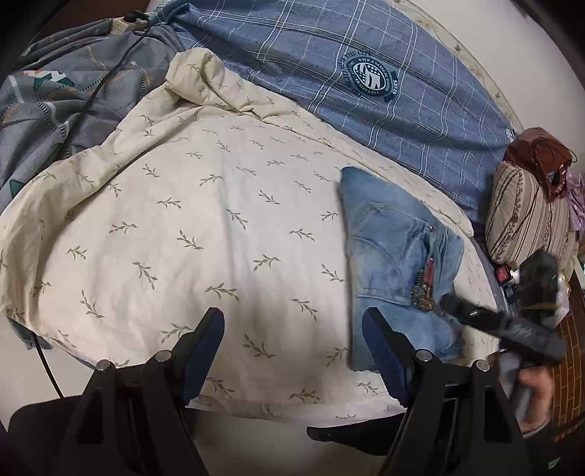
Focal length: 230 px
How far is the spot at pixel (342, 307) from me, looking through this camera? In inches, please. 8.1 inches
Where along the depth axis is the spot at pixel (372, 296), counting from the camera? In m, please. 0.181 meters
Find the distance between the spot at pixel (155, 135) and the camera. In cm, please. 21.4 centimeters
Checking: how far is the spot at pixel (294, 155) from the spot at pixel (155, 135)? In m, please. 0.201 meters
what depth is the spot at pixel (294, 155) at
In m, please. 0.315 meters
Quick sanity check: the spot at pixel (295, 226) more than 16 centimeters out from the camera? Yes
